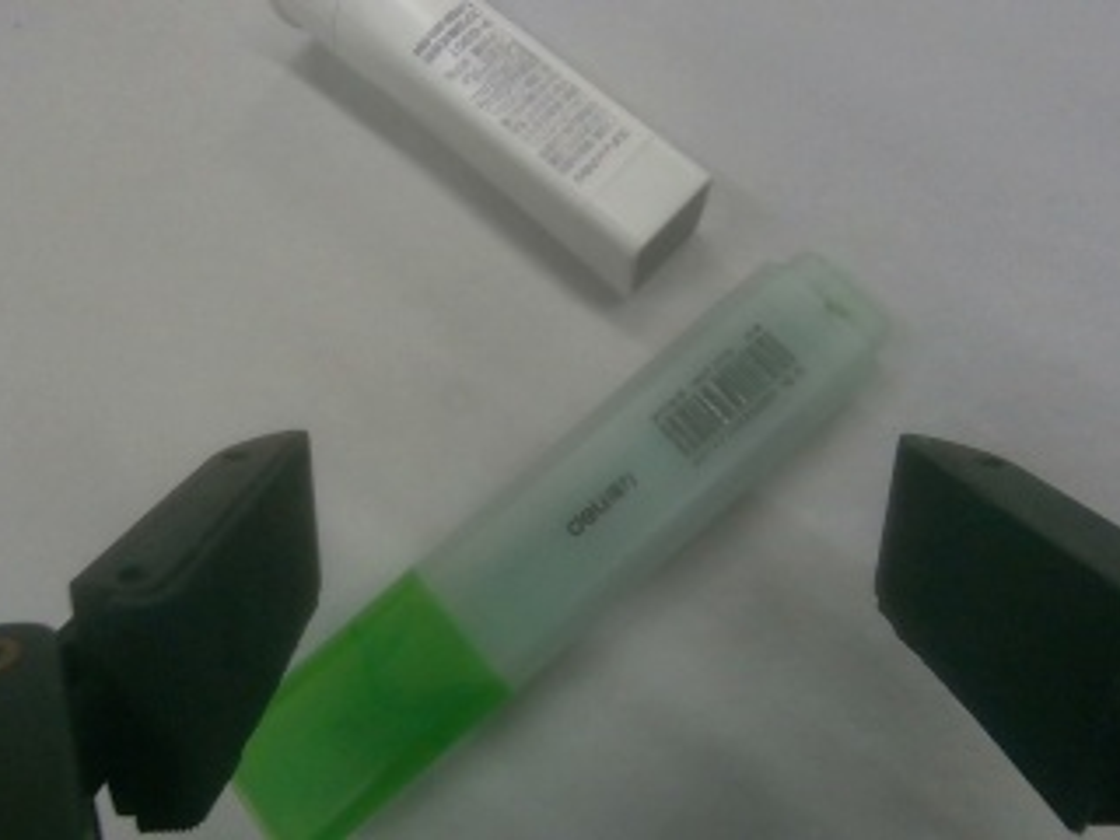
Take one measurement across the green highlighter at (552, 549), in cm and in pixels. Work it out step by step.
True size ≈ 2.1 cm
Edges: (504, 494), (601, 605)
Size in the image = √((601 - 504)² + (605 - 494)²) = 147 px
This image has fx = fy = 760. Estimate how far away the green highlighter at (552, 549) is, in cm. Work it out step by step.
Distance from the camera = focal length · true size / size in the image = 760 · 2.1 / 147 = 10.9 cm
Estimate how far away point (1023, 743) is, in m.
0.071
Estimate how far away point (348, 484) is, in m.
0.133
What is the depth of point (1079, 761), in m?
0.065
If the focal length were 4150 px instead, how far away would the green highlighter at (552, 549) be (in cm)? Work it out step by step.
Distance from the camera = focal length · true size / size in the image = 4150 · 2.1 / 147 = 59.3 cm
